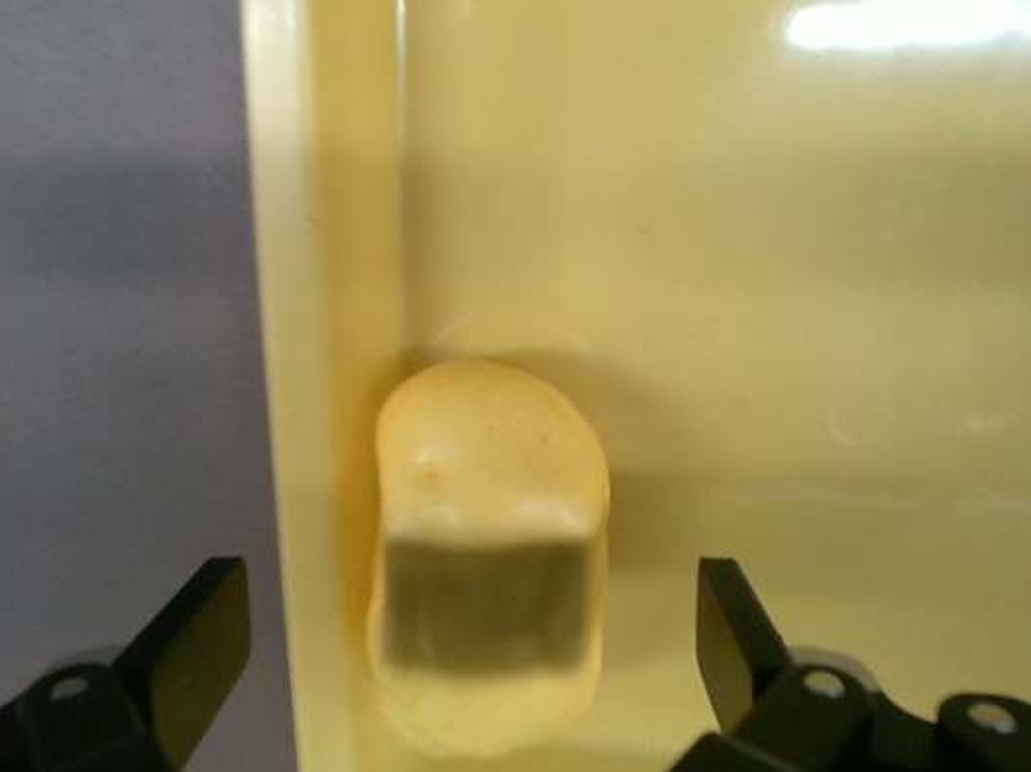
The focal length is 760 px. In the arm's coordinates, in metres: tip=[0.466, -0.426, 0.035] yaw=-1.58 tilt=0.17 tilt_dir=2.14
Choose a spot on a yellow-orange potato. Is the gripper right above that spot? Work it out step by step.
Yellow-orange potato: pixel (486, 519)
Where the gripper would land: (481, 591)
Offset right in the picture ≈ 0.002 m
Offset up in the picture ≈ 0.019 m
Picture right, in the arm's axes = (cos(yaw), sin(yaw)) = (cos(-1.58), sin(-1.58)) = (-0.009, -1.000)
Picture up, in the arm's axes = (-sin(yaw), cos(yaw)) = (1.000, -0.009)
Move = offset right × picture right + offset up × picture up = 0.002 × (-0.009, -1.000) + 0.019 × (1.000, -0.009) = (0.019, -0.002) m
Goal = tip + move = (0.466, -0.426) + (0.019, -0.002) = (0.485, -0.428) m
Length of the move = √(0.019² + (-0.002)²) = 0.019 m
Lined up (within 0.02 m)? 0.019 < 0.02, so yes
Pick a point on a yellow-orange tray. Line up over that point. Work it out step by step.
Yellow-orange tray: pixel (792, 274)
Where the gripper would land: (481, 591)
Offset right in the picture ≈ 0.071 m
Offset up in the picture ≈ 0.068 m
Picture right, in the arm's axes = (cos(yaw), sin(yaw)) = (cos(-1.58), sin(-1.58)) = (-0.009, -1.000)
Picture up, in the arm's axes = (-sin(yaw), cos(yaw)) = (1.000, -0.009)
Move = offset right × picture right + offset up × picture up = 0.071 × (-0.009, -1.000) + 0.068 × (1.000, -0.009) = (0.067, -0.072) m
Goal = tip + move = (0.466, -0.426) + (0.067, -0.072) = (0.533, -0.498) m
Length of the move = √(0.067² + (-0.072)²) = 0.098 m
Lined up to begin with (within 0.02 m)? 0.098 ≥ 0.02, so no
